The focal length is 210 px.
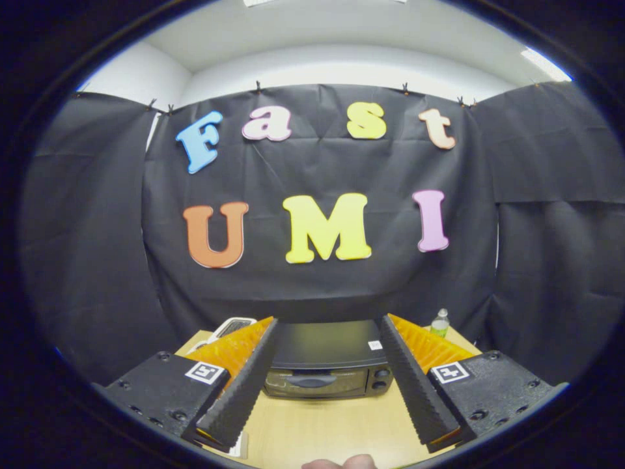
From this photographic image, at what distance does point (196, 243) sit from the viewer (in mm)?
859

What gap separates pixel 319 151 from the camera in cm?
88.2

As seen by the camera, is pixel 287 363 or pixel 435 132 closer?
pixel 287 363

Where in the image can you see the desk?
(333, 423)

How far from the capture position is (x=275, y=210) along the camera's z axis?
878 mm

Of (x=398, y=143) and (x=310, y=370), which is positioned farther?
(x=398, y=143)

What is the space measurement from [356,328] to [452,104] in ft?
4.662

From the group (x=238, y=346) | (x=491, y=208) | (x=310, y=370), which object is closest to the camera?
(x=238, y=346)

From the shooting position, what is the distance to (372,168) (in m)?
0.882

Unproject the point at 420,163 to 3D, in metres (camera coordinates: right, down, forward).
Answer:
(0.498, -0.392, 0.858)

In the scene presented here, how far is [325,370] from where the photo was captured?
361 mm

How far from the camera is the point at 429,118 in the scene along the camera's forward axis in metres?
0.845

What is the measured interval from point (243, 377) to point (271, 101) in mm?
1200

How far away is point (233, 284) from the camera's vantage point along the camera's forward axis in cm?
83.9

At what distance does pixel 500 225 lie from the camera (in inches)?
30.85

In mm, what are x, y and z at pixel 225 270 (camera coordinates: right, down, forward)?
(-374, 172, 848)

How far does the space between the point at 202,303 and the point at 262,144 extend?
87.1 cm

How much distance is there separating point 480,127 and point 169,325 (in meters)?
2.093
